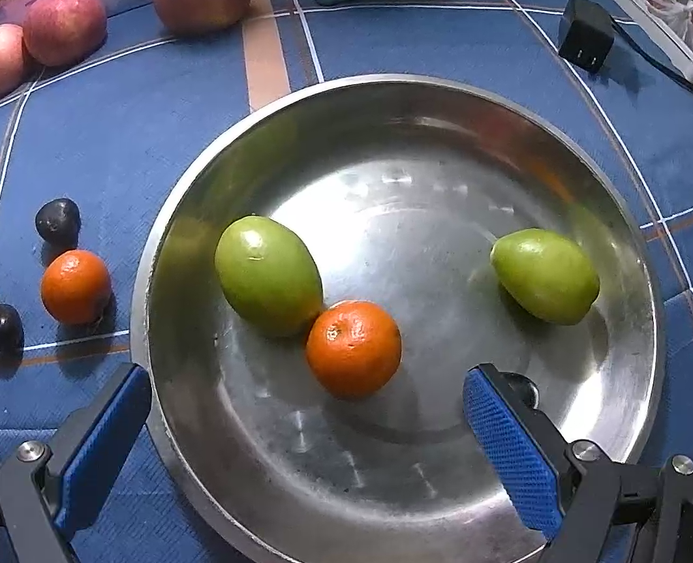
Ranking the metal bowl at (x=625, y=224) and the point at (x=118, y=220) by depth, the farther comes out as the point at (x=118, y=220).
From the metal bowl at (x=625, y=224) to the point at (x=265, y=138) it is 18.5 cm.
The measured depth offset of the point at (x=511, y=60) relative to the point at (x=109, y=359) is 8.0 cm.
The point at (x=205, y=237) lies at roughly 17.1 cm from the camera.
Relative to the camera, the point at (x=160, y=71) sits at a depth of 23.3 cm.
